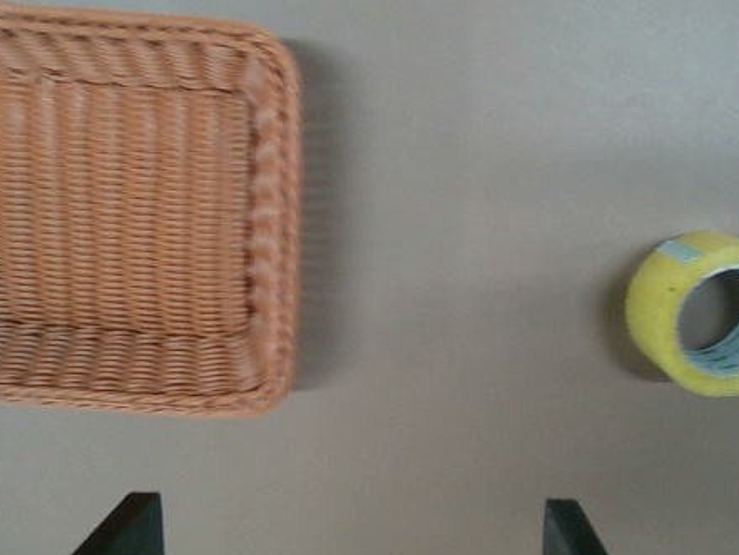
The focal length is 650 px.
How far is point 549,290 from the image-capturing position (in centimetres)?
47.5

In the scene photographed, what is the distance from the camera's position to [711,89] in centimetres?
44.2

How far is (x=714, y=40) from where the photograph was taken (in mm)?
434

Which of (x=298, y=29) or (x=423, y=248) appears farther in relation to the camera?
(x=423, y=248)

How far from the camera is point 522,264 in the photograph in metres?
0.47

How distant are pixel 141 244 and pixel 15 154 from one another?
0.329 feet

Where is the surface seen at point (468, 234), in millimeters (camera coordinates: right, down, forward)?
(72, -30, 464)

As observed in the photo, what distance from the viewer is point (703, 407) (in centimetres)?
49.7

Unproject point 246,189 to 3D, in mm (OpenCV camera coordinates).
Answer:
(-84, -60, 451)

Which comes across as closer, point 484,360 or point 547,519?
point 547,519

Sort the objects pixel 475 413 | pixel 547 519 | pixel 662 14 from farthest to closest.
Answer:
pixel 475 413, pixel 662 14, pixel 547 519

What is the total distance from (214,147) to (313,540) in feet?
1.03

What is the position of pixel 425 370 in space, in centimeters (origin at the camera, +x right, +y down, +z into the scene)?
(4.3, 7.0, 48.7)

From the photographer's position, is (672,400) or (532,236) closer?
(532,236)

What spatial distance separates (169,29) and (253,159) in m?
0.10

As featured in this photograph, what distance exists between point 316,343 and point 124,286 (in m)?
0.14

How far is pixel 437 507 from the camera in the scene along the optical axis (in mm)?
514

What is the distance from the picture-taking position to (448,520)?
516 millimetres

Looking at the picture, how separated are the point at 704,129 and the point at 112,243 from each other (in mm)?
424

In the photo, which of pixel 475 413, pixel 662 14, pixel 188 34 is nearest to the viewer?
pixel 188 34

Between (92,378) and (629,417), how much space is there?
0.40 m

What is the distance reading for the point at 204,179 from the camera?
44.9 cm

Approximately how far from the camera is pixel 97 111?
439 mm
